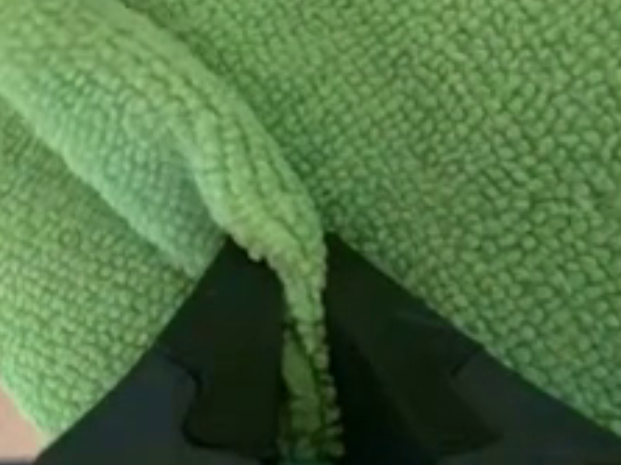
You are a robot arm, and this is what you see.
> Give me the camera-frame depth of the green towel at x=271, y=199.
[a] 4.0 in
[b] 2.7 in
[a] 4.0 in
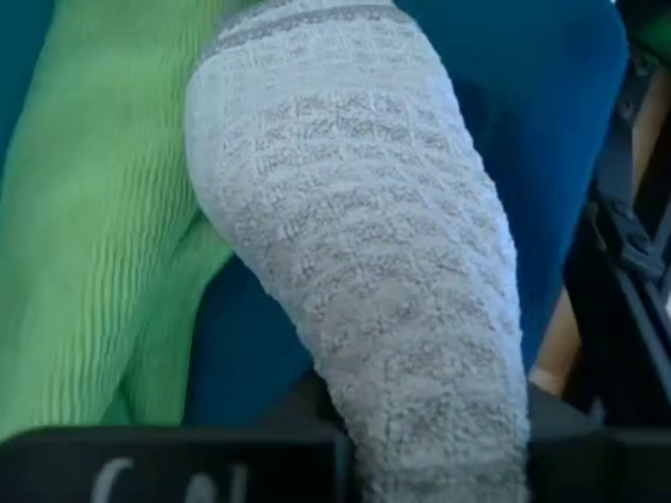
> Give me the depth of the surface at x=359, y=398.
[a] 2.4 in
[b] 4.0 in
[a] 2.4 in
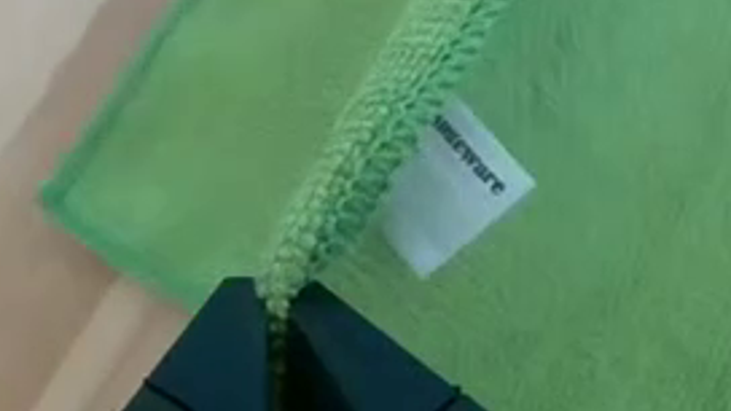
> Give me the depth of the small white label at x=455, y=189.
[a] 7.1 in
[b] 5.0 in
[a] 7.1 in
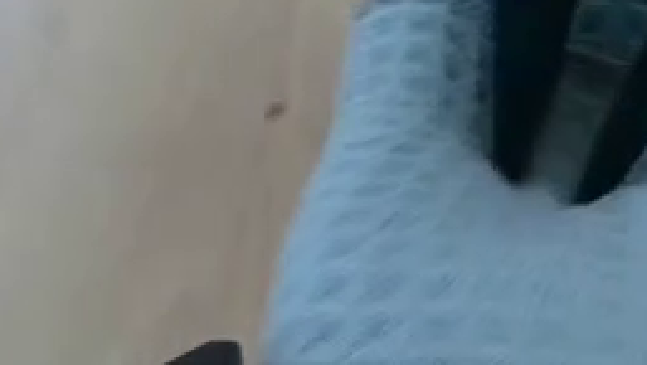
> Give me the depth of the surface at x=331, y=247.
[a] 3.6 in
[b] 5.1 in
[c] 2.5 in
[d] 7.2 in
[b] 5.1 in
